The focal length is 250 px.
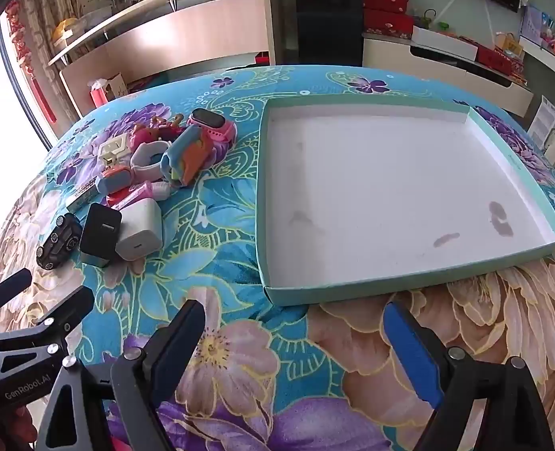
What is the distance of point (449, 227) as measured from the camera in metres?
0.168

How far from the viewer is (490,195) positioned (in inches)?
7.16

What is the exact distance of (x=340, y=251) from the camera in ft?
0.556

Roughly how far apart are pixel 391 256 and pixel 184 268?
15.4 centimetres

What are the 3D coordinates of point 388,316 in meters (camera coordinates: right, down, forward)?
(0.050, 0.041, 0.097)

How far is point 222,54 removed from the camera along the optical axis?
47.92 inches

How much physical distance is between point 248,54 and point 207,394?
177.3cm

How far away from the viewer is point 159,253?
0.189 m

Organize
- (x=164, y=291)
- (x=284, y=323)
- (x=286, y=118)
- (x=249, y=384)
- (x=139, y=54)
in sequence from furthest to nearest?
(x=139, y=54)
(x=286, y=118)
(x=164, y=291)
(x=284, y=323)
(x=249, y=384)

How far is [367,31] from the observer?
3.324 feet

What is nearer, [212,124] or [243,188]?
[243,188]

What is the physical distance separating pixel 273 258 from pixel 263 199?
0.150 ft

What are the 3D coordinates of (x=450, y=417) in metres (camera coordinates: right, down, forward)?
(0.043, 0.048, 0.035)

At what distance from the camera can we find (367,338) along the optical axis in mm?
132

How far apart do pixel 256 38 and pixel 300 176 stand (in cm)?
139.2

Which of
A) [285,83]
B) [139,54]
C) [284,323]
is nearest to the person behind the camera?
[284,323]

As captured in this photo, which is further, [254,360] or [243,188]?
[243,188]

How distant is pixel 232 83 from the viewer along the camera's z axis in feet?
1.208

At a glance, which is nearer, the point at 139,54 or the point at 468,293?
the point at 468,293

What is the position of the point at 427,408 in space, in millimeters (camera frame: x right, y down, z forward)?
(90, 111, 97)

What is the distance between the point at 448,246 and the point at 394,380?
0.110 metres

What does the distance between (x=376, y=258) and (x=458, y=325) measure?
79 mm

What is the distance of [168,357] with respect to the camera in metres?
0.070
